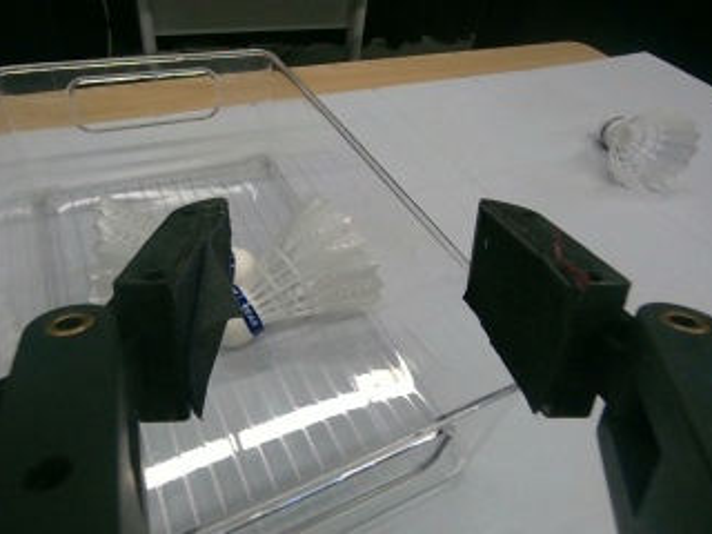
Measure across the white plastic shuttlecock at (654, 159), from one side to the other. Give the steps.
True size ≈ 6.3 cm
Opposite edges: (645, 114), (660, 190)
Size in pixels = sqrt((660 - 645)^2 + (190 - 114)^2) = 77 px
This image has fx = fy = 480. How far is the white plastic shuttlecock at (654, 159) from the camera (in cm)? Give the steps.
Distance from the camera = focal length * true size / size in pixels = 480 * 6.3 / 77 = 39.3 cm
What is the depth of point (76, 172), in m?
0.31
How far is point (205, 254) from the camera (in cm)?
9.3
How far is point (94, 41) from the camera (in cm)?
144.9
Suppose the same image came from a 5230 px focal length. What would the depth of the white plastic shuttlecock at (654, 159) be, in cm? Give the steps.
Distance from the camera = focal length * true size / size in pixels = 5230 * 6.3 / 77 = 427.9 cm
